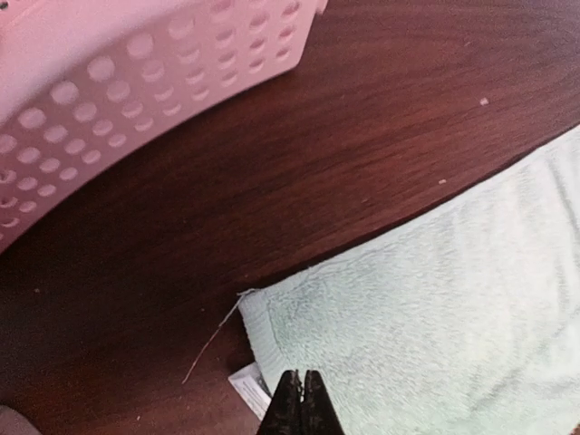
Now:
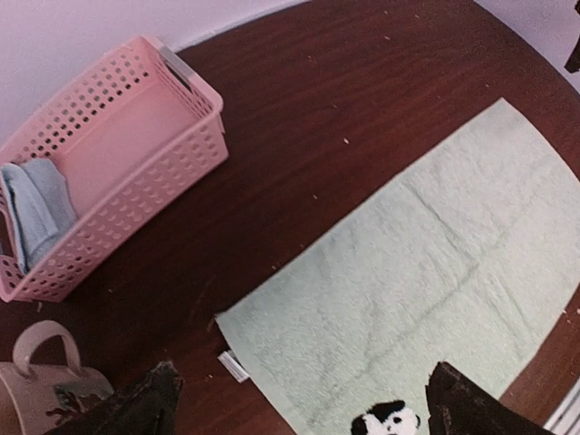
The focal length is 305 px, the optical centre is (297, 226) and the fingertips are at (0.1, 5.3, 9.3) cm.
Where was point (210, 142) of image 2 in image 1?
[290, 22]
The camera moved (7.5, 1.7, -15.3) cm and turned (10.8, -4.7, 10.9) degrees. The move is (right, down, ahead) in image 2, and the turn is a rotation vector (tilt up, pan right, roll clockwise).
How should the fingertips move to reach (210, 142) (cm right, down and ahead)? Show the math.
Match in image 1: (290, 22)
Lens distortion: significant, but it mostly cancels in the depth
Without the rotation = (290, 22) rotated by (-10.8, 4.7, -10.9) degrees = (285, 99)
Disparity in x = 285 - 210 = 75 px
Pixels from centre = 285 - 297 = -12 px
Depth = (focal length * move right - pixels from centre * move ahead) / disparity = (305 * 7.5 - (-12) * (-15.3)) / 75 = (2287.5 - 183.6) / 75 = 2103.9 / 75 = 28.1 cm
Right of the camera ~ -8.5 cm
Down from the camera ~ -8.2 cm
From the fingertips = (right, down, depth) - fingertips = (-8.5, -8.2, 28.1) - (0.1, 5.3, 9.3) = (-8.6, -13.5, 18.8) cm
Between the fingers? no
